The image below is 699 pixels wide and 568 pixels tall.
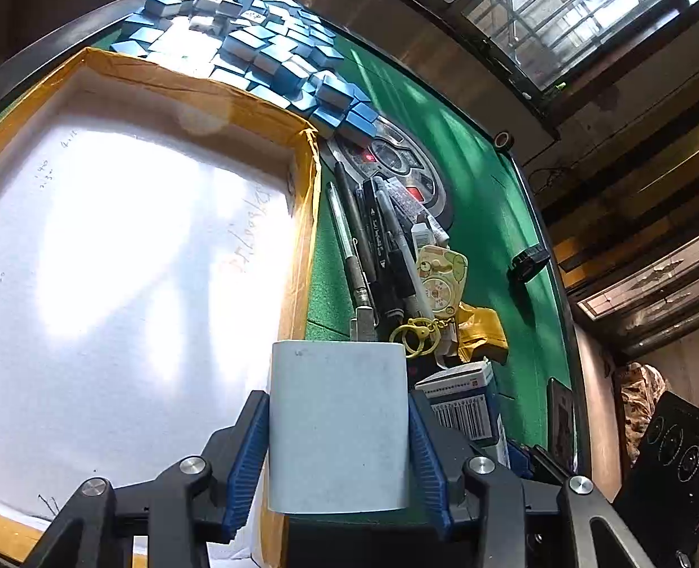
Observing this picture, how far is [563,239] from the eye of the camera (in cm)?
151.3

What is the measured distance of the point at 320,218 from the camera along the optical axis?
0.299 metres

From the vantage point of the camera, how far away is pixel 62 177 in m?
0.167

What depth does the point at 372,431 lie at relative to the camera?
100mm

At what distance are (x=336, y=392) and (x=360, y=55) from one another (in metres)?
0.680

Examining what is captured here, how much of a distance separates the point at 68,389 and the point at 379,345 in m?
0.155

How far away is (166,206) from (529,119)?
5.486 feet

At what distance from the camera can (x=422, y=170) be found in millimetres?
455

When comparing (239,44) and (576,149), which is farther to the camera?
(576,149)

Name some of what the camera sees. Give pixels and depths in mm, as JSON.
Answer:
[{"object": "tray", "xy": [305, 209], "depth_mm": 234}, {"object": "white charger", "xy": [337, 429], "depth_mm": 99}]

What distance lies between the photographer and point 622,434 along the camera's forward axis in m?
2.580

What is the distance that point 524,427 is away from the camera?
1.121 ft

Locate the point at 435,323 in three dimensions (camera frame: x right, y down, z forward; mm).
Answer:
(67, 30, 264)

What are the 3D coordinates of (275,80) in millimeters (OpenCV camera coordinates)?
(-79, -228, 334)

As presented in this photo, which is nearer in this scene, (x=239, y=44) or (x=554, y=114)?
(x=239, y=44)

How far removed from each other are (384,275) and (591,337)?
3664mm

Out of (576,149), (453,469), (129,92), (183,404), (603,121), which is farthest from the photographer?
(576,149)

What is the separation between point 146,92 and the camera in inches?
8.64
